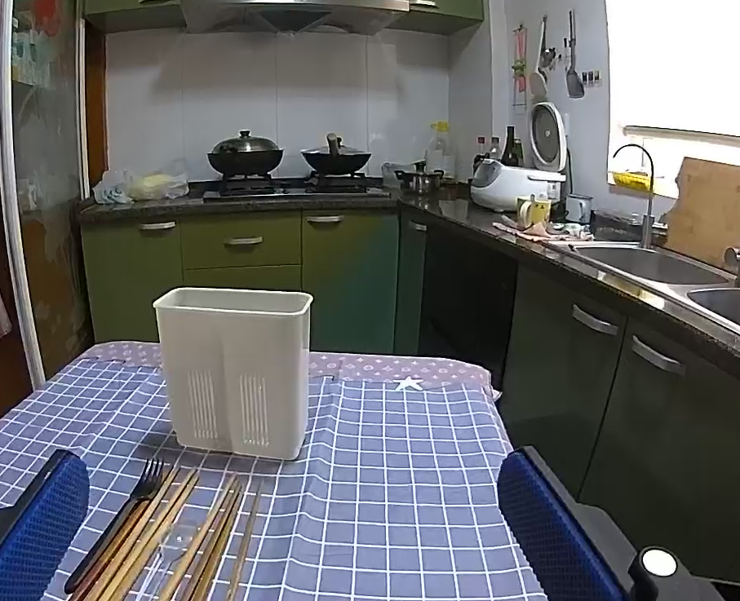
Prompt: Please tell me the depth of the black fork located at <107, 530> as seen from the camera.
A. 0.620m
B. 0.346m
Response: B

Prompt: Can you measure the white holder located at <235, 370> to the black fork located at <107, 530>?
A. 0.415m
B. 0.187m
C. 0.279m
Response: B

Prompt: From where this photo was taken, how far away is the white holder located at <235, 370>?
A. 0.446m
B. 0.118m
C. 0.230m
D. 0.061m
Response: A

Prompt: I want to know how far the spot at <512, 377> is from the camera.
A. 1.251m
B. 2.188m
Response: A

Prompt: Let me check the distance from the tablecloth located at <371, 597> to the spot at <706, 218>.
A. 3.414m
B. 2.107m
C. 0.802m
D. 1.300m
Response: D

